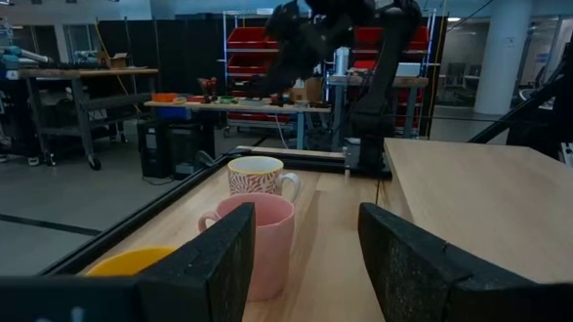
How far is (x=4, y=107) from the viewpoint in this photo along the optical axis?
3420mm

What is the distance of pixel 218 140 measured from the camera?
4.12m

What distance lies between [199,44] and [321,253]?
13.766 feet

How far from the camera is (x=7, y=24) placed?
4.02m

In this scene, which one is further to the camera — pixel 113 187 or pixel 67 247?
pixel 113 187

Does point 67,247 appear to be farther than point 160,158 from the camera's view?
No

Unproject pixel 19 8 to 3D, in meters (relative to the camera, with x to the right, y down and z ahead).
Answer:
(-3.909, -2.232, 4.560)

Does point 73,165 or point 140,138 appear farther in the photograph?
point 73,165

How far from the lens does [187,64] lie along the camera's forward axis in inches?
163.16

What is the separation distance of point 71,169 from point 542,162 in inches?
164.06

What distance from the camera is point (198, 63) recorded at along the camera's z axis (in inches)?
162.03

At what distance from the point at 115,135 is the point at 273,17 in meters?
4.31

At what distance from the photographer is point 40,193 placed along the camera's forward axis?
2898mm

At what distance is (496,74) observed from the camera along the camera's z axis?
4.18 m

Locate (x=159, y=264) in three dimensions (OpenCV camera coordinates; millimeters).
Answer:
(-26, 21, 64)

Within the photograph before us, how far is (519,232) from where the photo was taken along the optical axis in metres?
0.21

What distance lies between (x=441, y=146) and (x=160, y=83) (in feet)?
14.34

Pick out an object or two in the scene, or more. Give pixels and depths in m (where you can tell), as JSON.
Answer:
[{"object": "cream mug", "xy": [260, 177], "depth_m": 0.450}, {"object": "pink mug", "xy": [261, 241]}]
